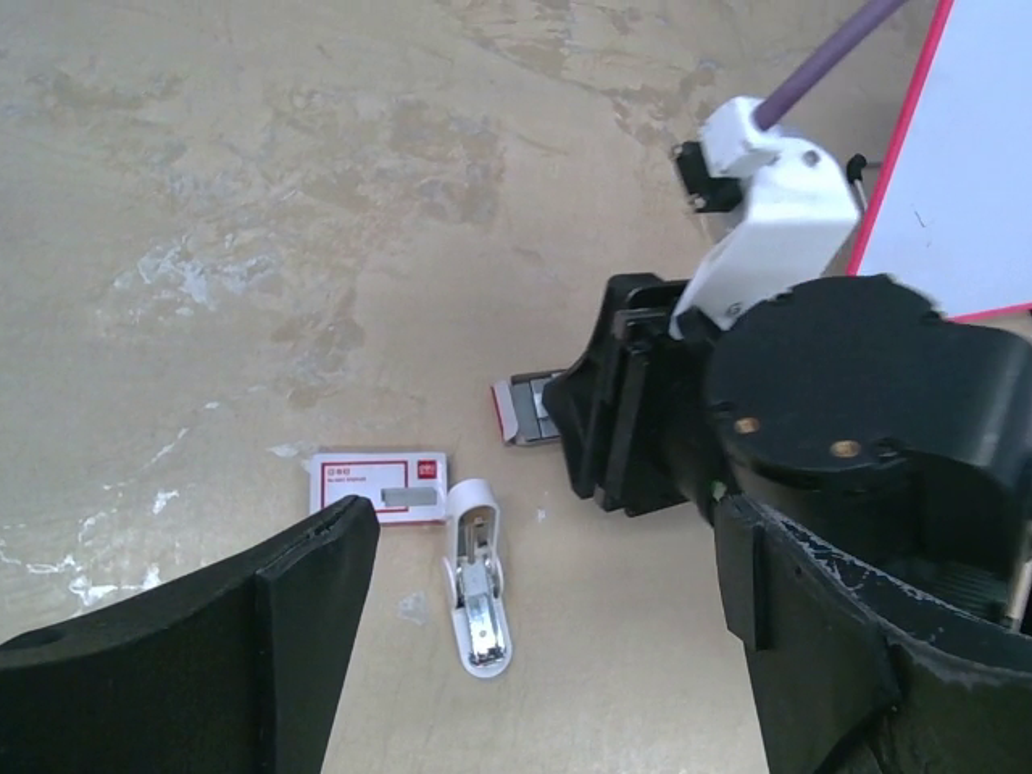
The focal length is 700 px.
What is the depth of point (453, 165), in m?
0.435
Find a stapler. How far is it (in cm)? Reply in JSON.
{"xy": [474, 590], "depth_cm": 35.7}
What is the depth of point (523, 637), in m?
0.378
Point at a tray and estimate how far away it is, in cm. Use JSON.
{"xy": [524, 405], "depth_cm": 40.2}
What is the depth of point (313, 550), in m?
0.111
